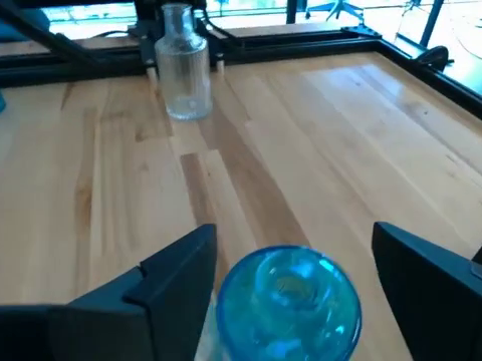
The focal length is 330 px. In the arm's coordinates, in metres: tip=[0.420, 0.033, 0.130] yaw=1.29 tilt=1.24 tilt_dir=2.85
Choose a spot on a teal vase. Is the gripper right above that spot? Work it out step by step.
Teal vase: at (289, 300)
Spot straight below the gripper: (288, 318)
Offset right in the image ≈ 0.000 m
Offset up in the image ≈ 0.007 m
Image right, in the arm's axes = (cos(yaw), sin(yaw)) = (cos(1.29), sin(1.29)) = (0.277, 0.961)
Image up, in the arm's axes = (-sin(yaw), cos(yaw)) = (-0.961, 0.277)
Move = offset right × image right + offset up × image up = 0.000 × (0.277, 0.961) + 0.007 × (-0.961, 0.277) = (-0.007, 0.002) m
Target = tip + move = (0.420, 0.033) + (-0.007, 0.002) = (0.413, 0.035) m
Distance to move = √((-0.007)² + 0.002²) = 0.007 m
Lined up (within 0.02 m)? 0.007 < 0.02, so yes
